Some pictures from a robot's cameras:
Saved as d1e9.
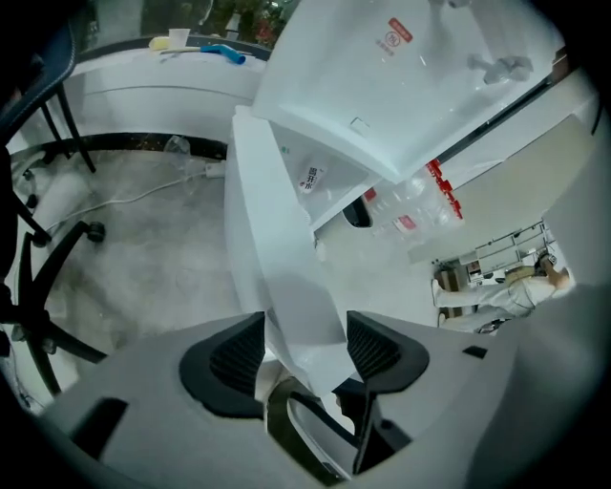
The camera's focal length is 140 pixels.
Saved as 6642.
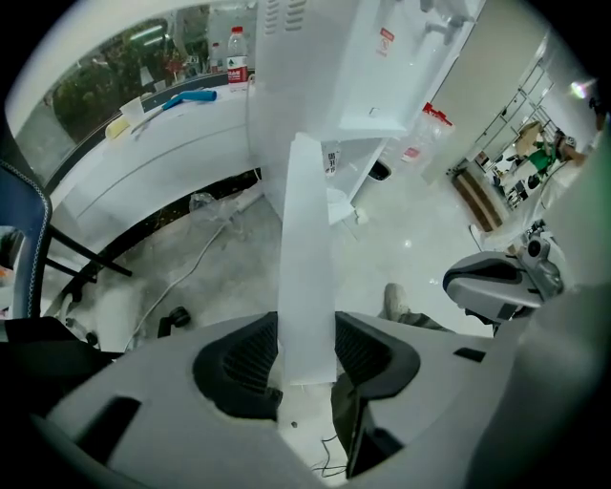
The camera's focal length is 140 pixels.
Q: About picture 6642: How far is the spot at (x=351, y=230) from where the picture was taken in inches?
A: I'd estimate 24.2 inches.
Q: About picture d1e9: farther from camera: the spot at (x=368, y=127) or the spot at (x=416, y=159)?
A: The spot at (x=416, y=159) is further away.
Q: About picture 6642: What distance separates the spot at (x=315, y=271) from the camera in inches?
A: It's roughly 4.6 inches from the lens.
